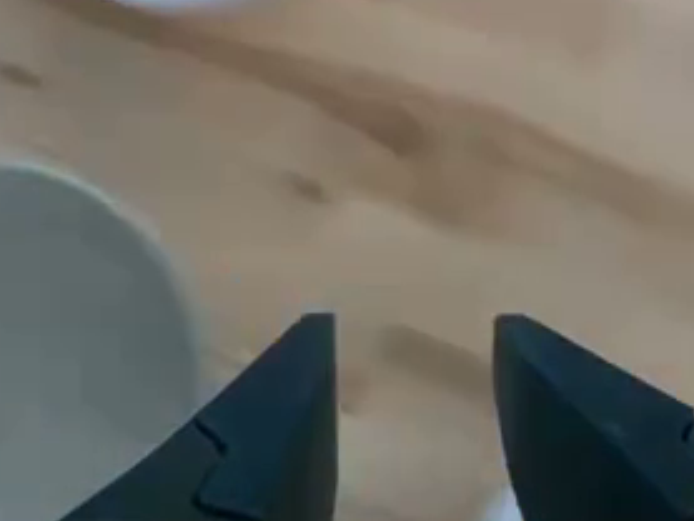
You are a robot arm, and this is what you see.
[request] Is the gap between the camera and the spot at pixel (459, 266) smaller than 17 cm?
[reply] nope
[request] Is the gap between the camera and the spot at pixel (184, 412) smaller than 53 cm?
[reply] yep
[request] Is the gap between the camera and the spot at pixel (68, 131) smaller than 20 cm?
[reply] nope
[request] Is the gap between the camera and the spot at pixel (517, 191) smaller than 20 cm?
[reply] nope
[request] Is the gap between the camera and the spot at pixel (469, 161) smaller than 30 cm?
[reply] nope
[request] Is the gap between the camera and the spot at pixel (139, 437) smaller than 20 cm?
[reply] nope
